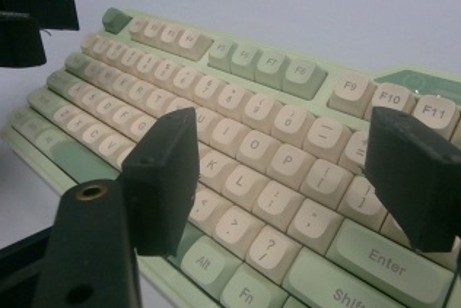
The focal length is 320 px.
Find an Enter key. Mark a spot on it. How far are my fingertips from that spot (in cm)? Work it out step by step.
Where the fingertips would meet: at (285, 151), depth: about 11.2 cm
Enter key: at (381, 257), depth: about 11.5 cm
Forward = object depth - fingertip depth = 11.5 - 11.2 = 0.3 cm
Right of the fingertips: about 3.5 cm
Down from the fingertips: about 3.9 cm
Straight-line distance = sqrt(forward^2 + right^2 + down^2) = sqrt(0.3^2 + 3.5^2 + 3.9^2) = 5.2 cm
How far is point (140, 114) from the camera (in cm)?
19.2
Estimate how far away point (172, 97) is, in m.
0.19
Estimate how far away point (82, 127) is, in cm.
19.8
